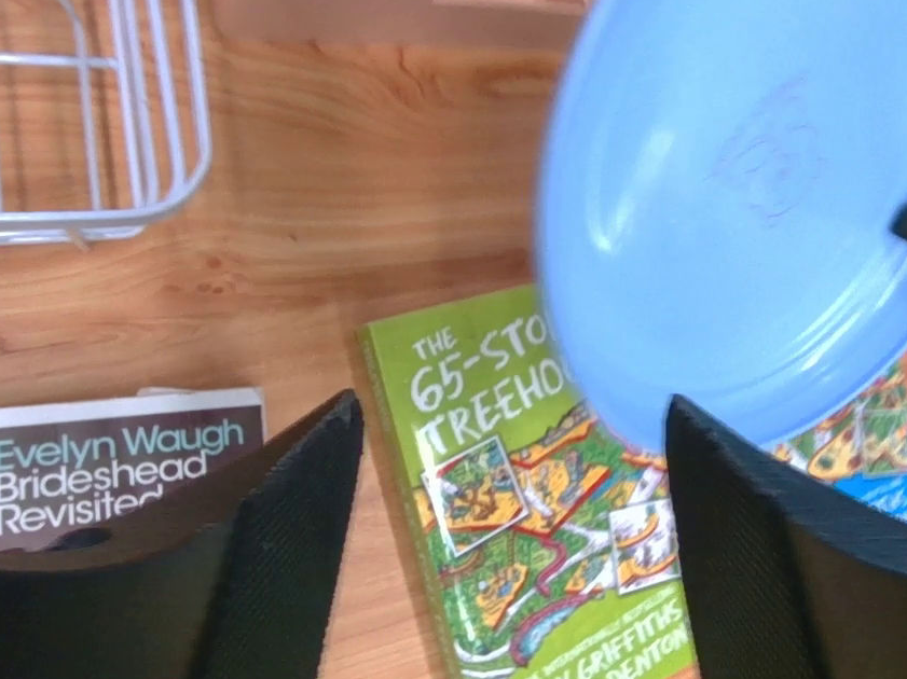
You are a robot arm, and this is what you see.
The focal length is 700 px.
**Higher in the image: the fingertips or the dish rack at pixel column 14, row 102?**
the dish rack at pixel column 14, row 102

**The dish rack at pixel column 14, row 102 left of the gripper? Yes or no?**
yes

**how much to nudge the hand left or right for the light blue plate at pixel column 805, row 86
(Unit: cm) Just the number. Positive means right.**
8.8

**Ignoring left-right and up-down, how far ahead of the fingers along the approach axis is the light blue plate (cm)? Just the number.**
11.0

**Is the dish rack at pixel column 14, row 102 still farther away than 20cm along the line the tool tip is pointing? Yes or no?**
no

